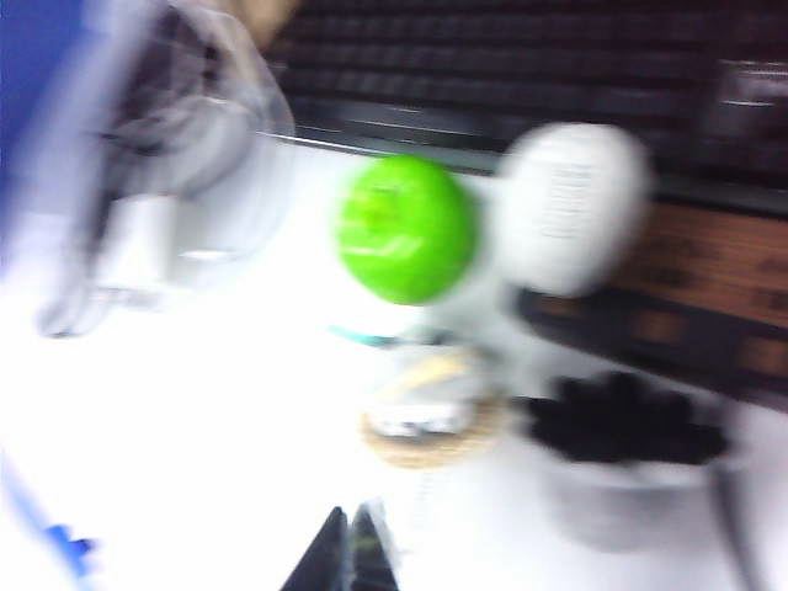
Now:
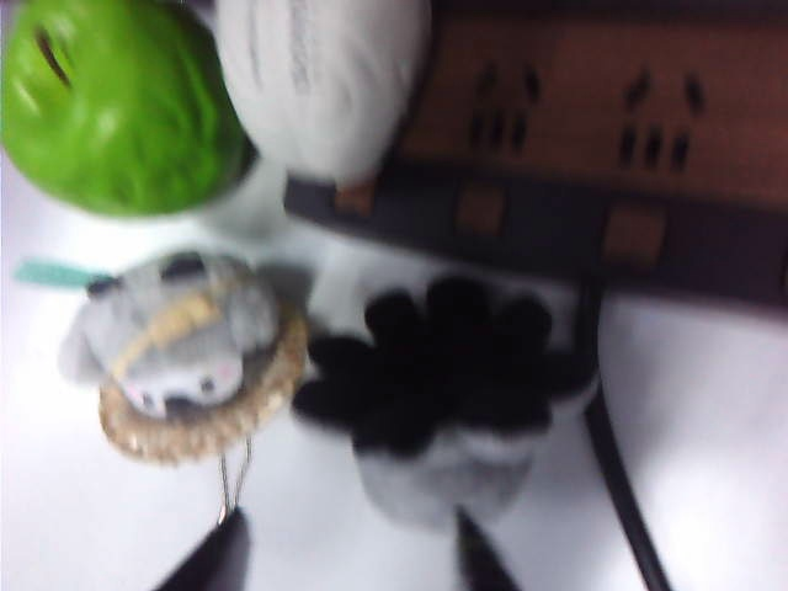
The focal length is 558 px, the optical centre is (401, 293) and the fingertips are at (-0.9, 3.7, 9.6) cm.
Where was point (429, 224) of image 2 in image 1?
[611, 329]
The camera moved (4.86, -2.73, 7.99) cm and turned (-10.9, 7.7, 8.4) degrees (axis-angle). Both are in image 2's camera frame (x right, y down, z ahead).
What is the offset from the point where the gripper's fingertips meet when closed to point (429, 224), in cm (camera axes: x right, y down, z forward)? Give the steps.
In image 1: (611, 329)
Lens distortion: small
Without the rotation = (611, 329) rotated by (10.9, -7.7, -8.4) degrees = (526, 198)
Parallax in x = 526 − 429 = 97 px
Pixels from centre = 526 − 401 = 125 px
Depth = (focal length × move right − pixels from centre × move ahead) ÷ parallax = (558 × 4.86 − 125 × 7.99) ÷ 97 = (2711.88 − 998.75) ÷ 97 = 1713.13 ÷ 97 = 17.7 cm
Right of the camera = (x − centre x) × depth ÷ focal length = (429 − 401) × 17.7 ÷ 558 = 0.9 cm
Down from the camera = (y − centre y) × depth ÷ focal length = (224 − 293) × 17.7 ÷ 558 = -2.2 cm
Offset = (right, down, depth) − fingertips = (0.9, -2.2, 17.7) − (-0.9, 3.7, 9.6) = (1.8, -5.9, 8.1) cm
Between the fingers? no
